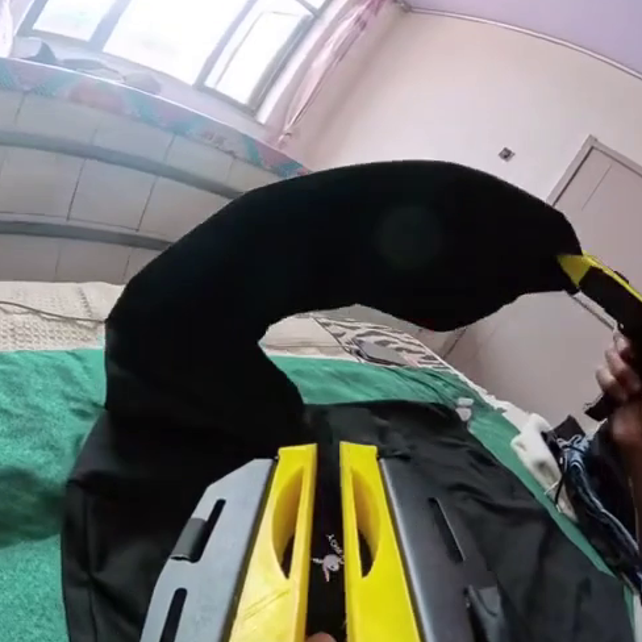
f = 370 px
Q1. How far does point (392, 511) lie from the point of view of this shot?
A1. Approx. 84 millimetres.

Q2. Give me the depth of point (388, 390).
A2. Approx. 700 millimetres.

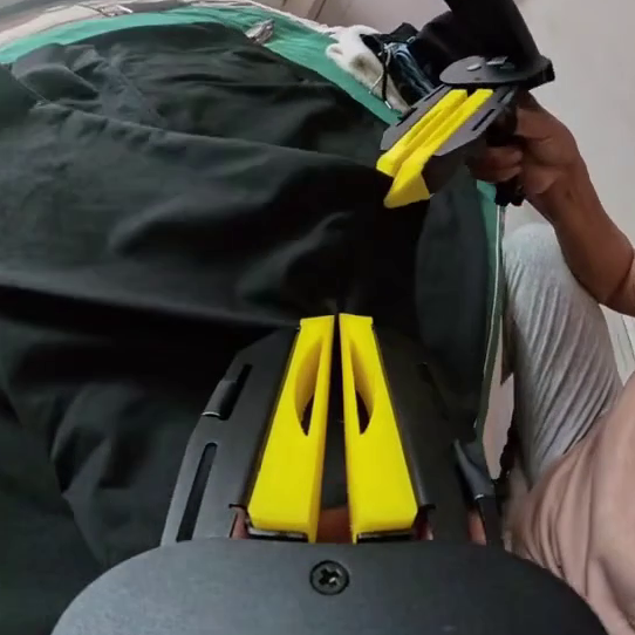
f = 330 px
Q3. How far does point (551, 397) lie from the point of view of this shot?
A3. Approx. 347 millimetres.

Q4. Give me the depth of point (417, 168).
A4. Approx. 168 millimetres.

